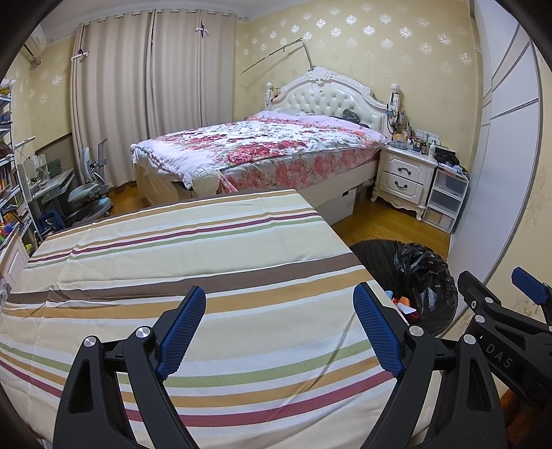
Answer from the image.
Q1. Which of these is closer to the viewer: the spot at pixel (427, 155) or the spot at pixel (255, 105)?
A1. the spot at pixel (427, 155)

Q2. Is it the case that the spot at pixel (379, 229) lies farther from the camera than the spot at pixel (298, 244)? (yes/no)
A2. yes

Q3. Depth of the spot at pixel (265, 289) from the viewer, in feet?
A3. 0.8 ft

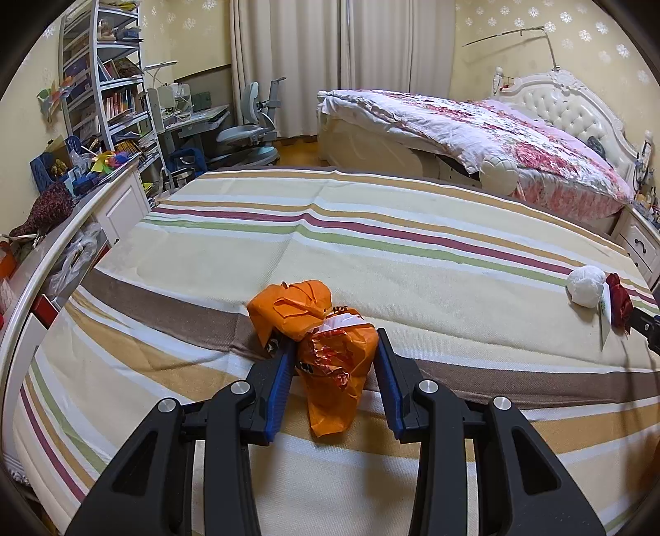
Q4. Which of these is closer to the viewer: the spot at pixel (278, 162) or the spot at pixel (269, 455)?
A4. the spot at pixel (269, 455)

Q5. Is it the case that the spot at pixel (140, 390) lies farther from the camera than the spot at pixel (234, 276)? (yes/no)
A5. no

Q6. Depth of the spot at pixel (322, 294) from the viewer, in feet?
A6. 0.4 ft

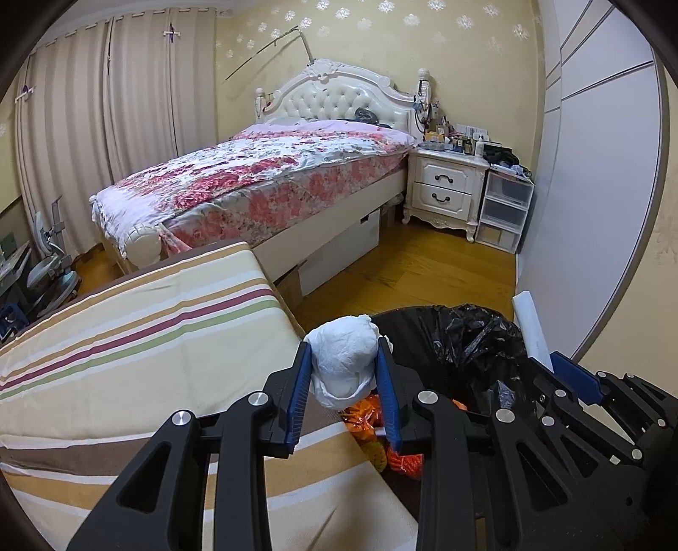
Q7. Which of these is closer to the viewer: the spot at pixel (156, 396) or the spot at pixel (344, 395)?
A7. the spot at pixel (344, 395)

Q8. Is it the case that the spot at pixel (404, 243) lies farther from the camera than the spot at pixel (191, 86)? (yes/no)
A8. no

Q9. Depth of the spot at pixel (298, 169) from the viewer, in feet?
A9. 2.7 ft

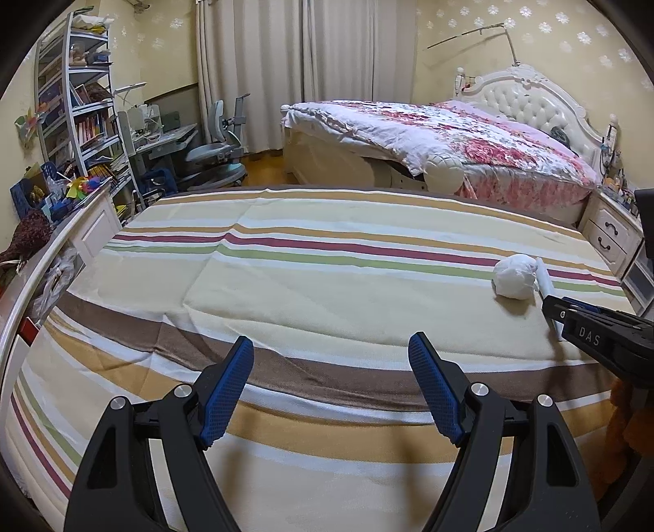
Q10. Which of these is closer to the viewer: the spot at pixel (296, 232) or the spot at pixel (512, 370)?
A10. the spot at pixel (512, 370)

Q11. Is it the case that the spot at pixel (309, 390) lies farther from the camera than the spot at pixel (280, 131)? (yes/no)
A11. no

Q12. Depth of the spot at pixel (256, 147) from the viewer, in feet?
A12. 7.9 ft

